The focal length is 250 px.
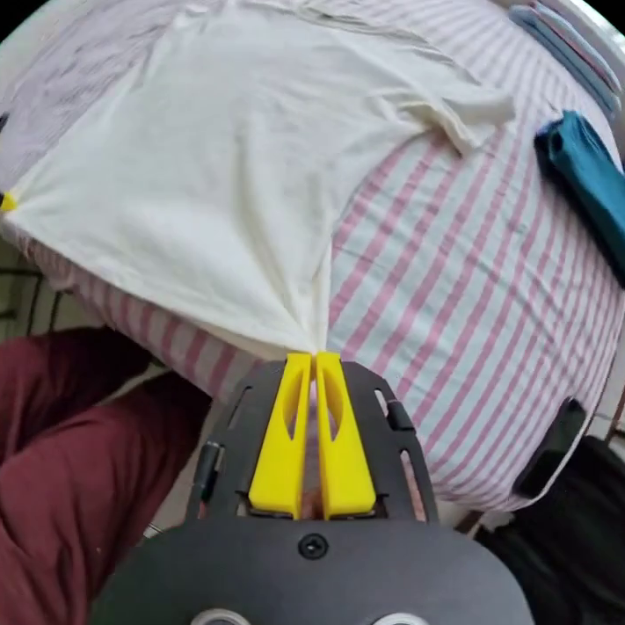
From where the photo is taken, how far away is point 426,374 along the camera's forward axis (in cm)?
22.3

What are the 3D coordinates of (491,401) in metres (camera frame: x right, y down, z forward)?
(0.207, 0.093, 0.225)

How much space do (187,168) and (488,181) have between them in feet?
1.127

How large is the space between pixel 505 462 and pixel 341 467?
346 millimetres

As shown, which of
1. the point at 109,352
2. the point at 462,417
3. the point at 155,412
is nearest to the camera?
the point at 462,417

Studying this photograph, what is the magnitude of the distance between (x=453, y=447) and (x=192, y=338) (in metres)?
0.302

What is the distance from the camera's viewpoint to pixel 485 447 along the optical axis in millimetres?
225

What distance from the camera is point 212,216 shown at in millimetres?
225

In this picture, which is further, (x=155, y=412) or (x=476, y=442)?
(x=155, y=412)

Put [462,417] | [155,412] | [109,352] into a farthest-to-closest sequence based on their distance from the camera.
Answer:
1. [109,352]
2. [155,412]
3. [462,417]

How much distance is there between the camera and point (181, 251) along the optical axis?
0.209 metres

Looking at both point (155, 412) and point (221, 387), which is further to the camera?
point (155, 412)

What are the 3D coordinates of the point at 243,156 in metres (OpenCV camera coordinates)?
(-0.069, -0.162, 0.223)

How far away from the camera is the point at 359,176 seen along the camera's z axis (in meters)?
0.233

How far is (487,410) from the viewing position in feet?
0.736

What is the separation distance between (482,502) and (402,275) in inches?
14.41

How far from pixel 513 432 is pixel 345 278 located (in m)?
0.292

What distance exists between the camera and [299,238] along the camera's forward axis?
219 mm

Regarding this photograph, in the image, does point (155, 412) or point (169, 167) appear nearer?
point (169, 167)

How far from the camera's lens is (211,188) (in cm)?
22.5

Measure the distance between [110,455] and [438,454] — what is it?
0.397 meters

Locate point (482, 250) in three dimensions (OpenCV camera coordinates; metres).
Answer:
(0.185, -0.075, 0.233)

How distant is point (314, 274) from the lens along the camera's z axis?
212mm
